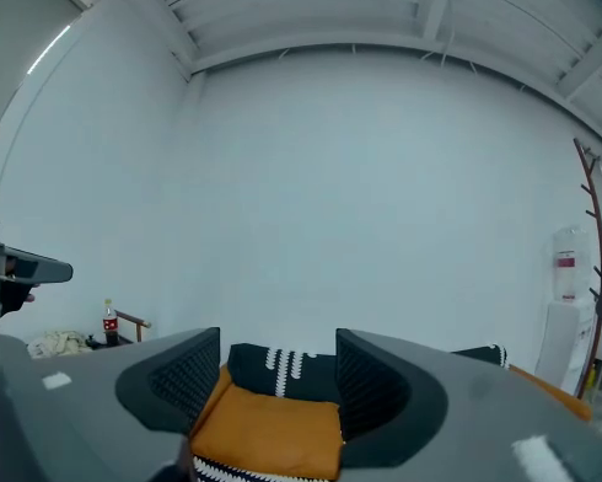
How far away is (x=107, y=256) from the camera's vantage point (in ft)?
2.244

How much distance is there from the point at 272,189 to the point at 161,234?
0.822 m

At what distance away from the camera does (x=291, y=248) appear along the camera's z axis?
3.094ft

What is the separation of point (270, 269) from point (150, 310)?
0.904 m

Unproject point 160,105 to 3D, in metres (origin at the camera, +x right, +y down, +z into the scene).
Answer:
(-0.968, -0.979, 0.916)

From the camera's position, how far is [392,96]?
97.4 cm

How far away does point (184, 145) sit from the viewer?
1089 mm

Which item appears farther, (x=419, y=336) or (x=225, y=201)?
(x=225, y=201)

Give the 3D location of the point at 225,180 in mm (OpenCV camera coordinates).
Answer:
(-454, -374, 1039)

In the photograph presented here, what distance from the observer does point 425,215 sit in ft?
2.877

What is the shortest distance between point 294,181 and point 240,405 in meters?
1.107

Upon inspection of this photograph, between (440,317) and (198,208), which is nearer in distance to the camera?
(440,317)

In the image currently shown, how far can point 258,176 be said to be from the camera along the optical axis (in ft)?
3.324

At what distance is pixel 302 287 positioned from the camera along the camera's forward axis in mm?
915

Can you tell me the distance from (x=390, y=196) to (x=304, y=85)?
943 millimetres

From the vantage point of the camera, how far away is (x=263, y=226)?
97.5 cm

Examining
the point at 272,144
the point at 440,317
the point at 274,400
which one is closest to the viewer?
the point at 274,400

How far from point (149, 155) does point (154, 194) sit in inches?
10.55

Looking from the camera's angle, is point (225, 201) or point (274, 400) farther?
point (225, 201)

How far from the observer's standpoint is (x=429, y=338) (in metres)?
0.801

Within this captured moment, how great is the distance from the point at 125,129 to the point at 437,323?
2.028m

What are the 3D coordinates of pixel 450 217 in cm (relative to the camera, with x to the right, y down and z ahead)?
(79.3, -12.5, 85.7)

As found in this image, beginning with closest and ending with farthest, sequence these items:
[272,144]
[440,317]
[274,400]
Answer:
[274,400]
[440,317]
[272,144]
